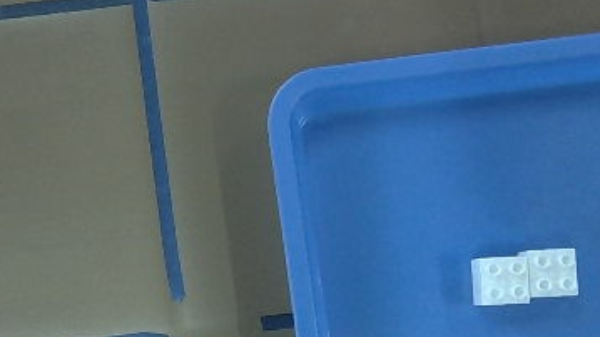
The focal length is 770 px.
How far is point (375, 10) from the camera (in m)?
0.546
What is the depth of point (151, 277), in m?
0.534
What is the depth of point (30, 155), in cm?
53.7
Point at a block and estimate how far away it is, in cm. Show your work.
Location: (502, 277)
Edges: (472, 281), (527, 281)
Size in pixels = 527 - 472 = 55 px
Actual size ≈ 3.6 cm
Depth = focal length · actual size / size in pixels = 770 · 3.6 / 55 = 50.4 cm
